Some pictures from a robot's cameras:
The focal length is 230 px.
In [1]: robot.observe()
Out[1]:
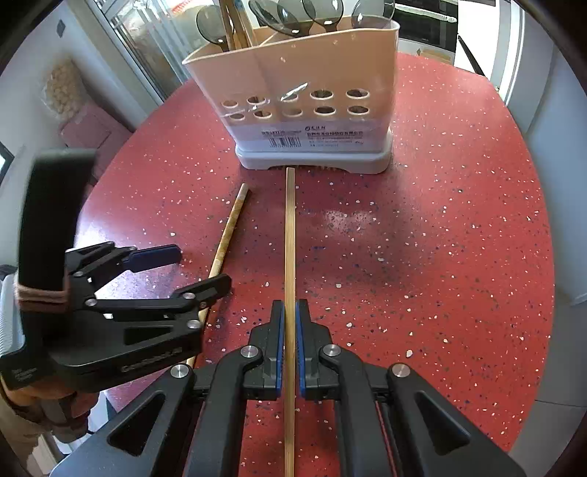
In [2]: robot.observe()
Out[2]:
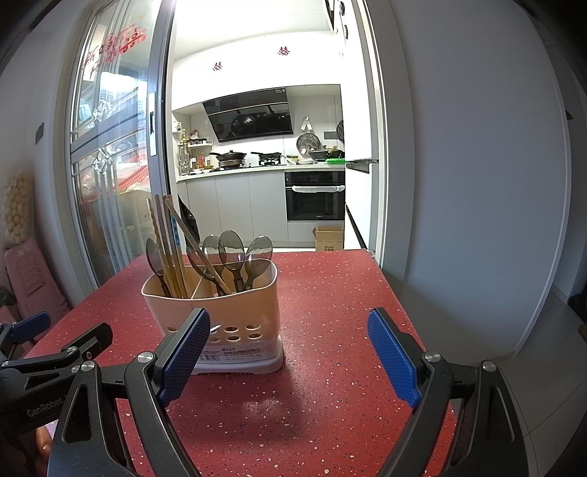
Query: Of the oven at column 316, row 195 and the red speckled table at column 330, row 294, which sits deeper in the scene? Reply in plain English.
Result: Between the red speckled table at column 330, row 294 and the oven at column 316, row 195, the one that lies farther from the camera is the oven.
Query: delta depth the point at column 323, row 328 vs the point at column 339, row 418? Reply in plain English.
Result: The offset in depth of the point at column 323, row 328 relative to the point at column 339, row 418 is 14.8 cm.
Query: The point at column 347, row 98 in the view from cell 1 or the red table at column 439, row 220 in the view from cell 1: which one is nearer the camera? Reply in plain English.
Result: Of the two, the point at column 347, row 98 in the view from cell 1 and the red table at column 439, row 220 in the view from cell 1, the one nearest the camera is the point at column 347, row 98 in the view from cell 1.
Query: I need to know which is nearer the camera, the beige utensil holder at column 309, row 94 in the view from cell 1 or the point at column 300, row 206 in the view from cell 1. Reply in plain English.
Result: Of the beige utensil holder at column 309, row 94 in the view from cell 1 and the point at column 300, row 206 in the view from cell 1, the shallower in depth is the beige utensil holder at column 309, row 94 in the view from cell 1.
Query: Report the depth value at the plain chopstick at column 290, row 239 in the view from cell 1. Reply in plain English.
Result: The plain chopstick at column 290, row 239 in the view from cell 1 lies at roughly 12.9 cm from the camera.
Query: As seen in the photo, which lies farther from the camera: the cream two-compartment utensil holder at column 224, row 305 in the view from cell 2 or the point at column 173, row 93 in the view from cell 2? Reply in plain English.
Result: Depth comparison of the cream two-compartment utensil holder at column 224, row 305 in the view from cell 2 and the point at column 173, row 93 in the view from cell 2: the farther is the point at column 173, row 93 in the view from cell 2.
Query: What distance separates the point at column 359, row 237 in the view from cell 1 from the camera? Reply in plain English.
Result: The point at column 359, row 237 in the view from cell 1 is at a depth of 15.6 cm.
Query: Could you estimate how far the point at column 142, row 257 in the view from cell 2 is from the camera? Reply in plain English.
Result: The estimated depth of the point at column 142, row 257 in the view from cell 2 from the camera is 67.4 cm.
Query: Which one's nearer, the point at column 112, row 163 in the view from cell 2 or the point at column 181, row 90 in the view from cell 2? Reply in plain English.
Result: Between the point at column 181, row 90 in the view from cell 2 and the point at column 112, row 163 in the view from cell 2, the nearer to the camera turns out to be the point at column 112, row 163 in the view from cell 2.
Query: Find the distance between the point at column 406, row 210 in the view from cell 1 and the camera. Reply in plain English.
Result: From where the picture was taken, the point at column 406, row 210 in the view from cell 1 is about 15.4 cm away.
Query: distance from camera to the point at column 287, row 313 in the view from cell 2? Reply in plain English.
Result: As far as I can tell, the point at column 287, row 313 in the view from cell 2 is 38.3 cm from the camera.
